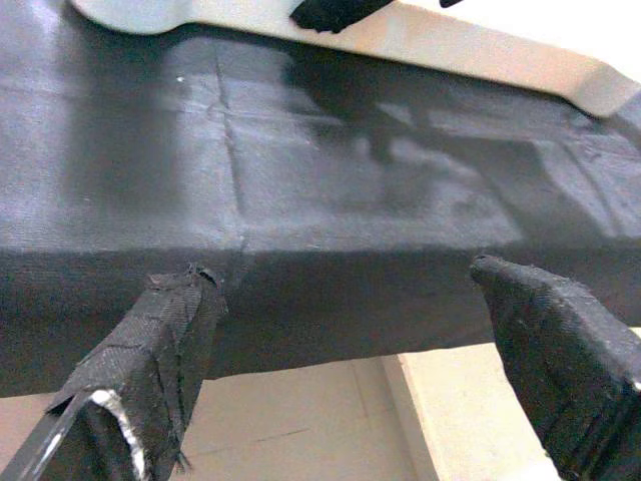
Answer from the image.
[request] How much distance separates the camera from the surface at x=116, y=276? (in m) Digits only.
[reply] 0.161
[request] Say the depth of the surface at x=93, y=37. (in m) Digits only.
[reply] 0.205
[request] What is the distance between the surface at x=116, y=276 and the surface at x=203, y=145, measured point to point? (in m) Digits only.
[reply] 0.074
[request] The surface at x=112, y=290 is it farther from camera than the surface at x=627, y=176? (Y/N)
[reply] N
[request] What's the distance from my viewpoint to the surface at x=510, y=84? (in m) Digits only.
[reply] 0.332
